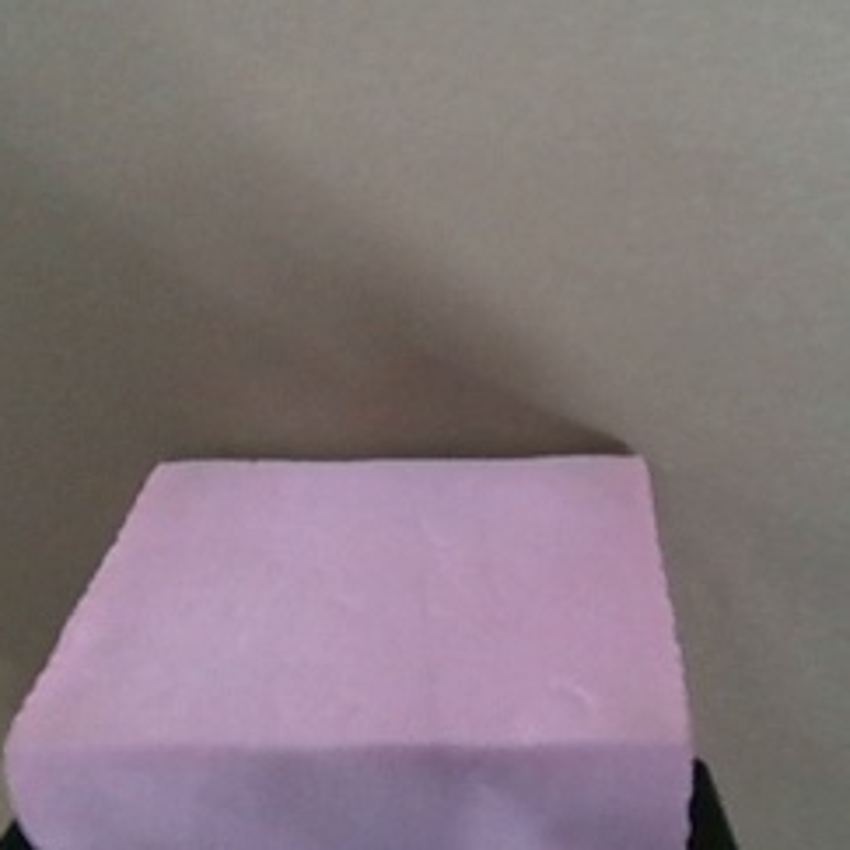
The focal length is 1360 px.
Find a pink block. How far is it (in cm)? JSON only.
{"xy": [355, 736], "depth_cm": 12.4}
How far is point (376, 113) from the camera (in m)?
0.160
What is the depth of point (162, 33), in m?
0.158
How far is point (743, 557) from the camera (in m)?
0.179
